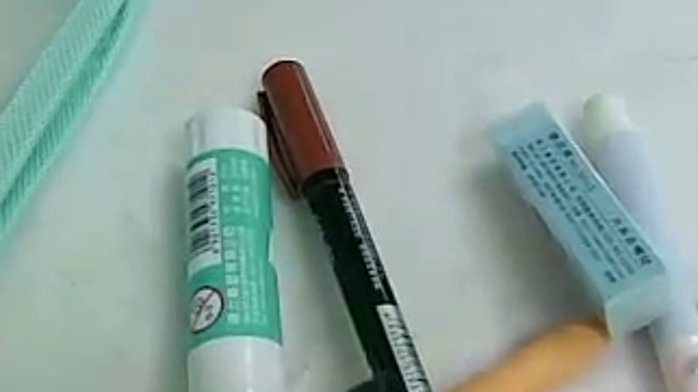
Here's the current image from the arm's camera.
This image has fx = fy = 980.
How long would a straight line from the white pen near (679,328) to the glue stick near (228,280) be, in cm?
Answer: I'd say 9.0 centimetres.
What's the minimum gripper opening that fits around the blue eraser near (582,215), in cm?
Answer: Close to 1.5 centimetres.
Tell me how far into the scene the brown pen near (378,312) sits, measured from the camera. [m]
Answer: I'd estimate 0.194 metres.
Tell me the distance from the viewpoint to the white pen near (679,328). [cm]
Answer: Around 19.6 centimetres.
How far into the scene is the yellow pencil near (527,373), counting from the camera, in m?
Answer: About 0.195 metres.
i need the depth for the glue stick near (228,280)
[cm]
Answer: It's roughly 19.5 centimetres from the lens.
